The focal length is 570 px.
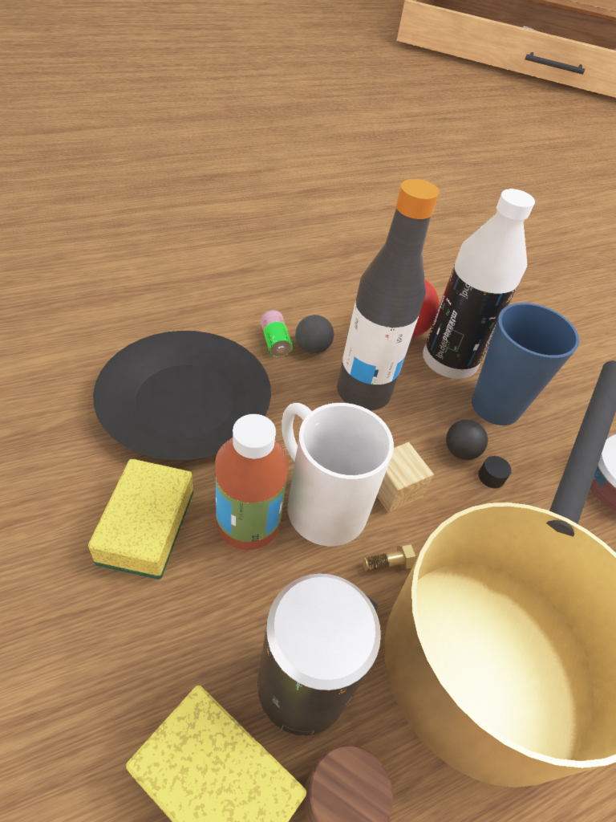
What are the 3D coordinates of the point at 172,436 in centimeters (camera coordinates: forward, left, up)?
(54.5, 12.9, -2.4)

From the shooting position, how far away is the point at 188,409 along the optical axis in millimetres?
568

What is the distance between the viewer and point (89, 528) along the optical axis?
47.9 cm

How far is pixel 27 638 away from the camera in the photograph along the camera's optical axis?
0.418m

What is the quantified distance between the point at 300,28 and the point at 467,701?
4.824 feet

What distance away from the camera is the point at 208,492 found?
1.688 ft

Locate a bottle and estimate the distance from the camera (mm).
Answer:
(250,484), 413 mm

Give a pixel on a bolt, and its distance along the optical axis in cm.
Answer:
(391,559), 47.6 cm

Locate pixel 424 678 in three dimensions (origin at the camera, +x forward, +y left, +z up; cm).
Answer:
(35.9, -7.3, -16.8)

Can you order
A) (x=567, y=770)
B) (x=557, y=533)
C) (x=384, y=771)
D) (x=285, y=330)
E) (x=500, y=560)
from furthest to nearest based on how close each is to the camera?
1. (x=285, y=330)
2. (x=500, y=560)
3. (x=557, y=533)
4. (x=384, y=771)
5. (x=567, y=770)

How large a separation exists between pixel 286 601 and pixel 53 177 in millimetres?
750

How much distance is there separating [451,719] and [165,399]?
0.378 m

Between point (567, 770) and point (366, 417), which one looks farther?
point (366, 417)

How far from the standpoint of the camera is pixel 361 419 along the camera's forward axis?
1.531 feet

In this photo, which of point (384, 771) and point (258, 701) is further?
point (258, 701)

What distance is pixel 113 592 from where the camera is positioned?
0.447 meters

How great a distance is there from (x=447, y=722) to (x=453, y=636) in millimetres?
100

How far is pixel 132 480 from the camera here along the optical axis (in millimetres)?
475

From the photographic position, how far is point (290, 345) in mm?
626
